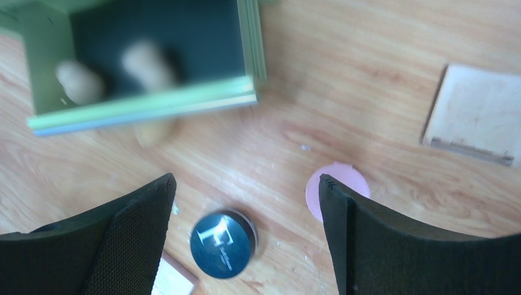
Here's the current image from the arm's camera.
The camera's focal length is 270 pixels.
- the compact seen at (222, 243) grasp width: 6.8 centimetres
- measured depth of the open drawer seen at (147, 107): 22.4 centimetres
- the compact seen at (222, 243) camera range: 24.9 centimetres
